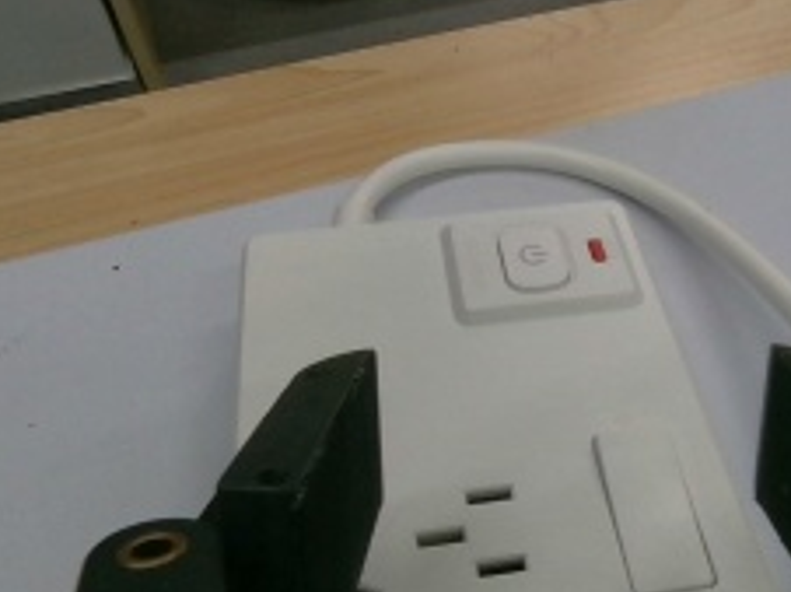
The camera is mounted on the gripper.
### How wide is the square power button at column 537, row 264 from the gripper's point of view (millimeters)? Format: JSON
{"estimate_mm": 38}

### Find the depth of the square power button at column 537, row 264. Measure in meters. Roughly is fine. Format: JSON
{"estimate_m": 0.16}

